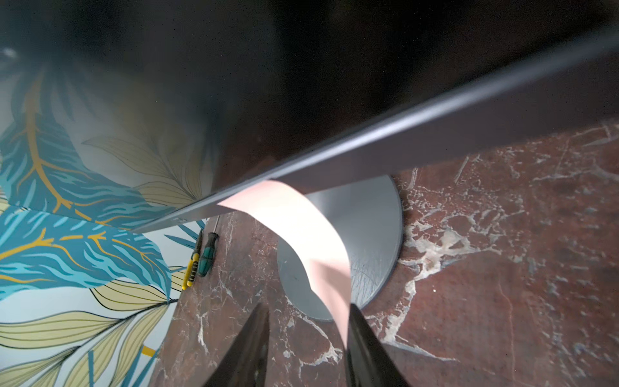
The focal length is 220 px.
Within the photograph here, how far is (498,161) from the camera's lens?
182 mm

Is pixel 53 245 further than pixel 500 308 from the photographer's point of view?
Yes

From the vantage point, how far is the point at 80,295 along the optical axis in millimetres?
533

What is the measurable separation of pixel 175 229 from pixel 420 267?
0.717m

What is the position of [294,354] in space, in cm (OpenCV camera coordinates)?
(-1.2, 18.5, 26.1)

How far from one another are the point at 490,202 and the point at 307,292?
0.203m

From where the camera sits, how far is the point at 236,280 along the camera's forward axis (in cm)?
42.4

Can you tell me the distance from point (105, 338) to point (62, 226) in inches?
11.19

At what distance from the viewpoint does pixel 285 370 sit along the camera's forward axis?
0.263 metres

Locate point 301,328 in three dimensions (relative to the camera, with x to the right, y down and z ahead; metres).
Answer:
(-0.003, 0.159, 0.268)

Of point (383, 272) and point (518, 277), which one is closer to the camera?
point (518, 277)

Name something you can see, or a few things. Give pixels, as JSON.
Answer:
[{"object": "pink paper sticky note", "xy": [301, 228]}]

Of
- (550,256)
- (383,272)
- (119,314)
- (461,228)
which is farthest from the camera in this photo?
(119,314)

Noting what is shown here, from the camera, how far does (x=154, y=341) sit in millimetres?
621

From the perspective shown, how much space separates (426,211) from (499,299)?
0.263 feet

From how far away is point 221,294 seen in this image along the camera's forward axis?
0.447 metres

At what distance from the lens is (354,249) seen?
0.237 meters

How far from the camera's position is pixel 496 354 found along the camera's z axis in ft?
0.470
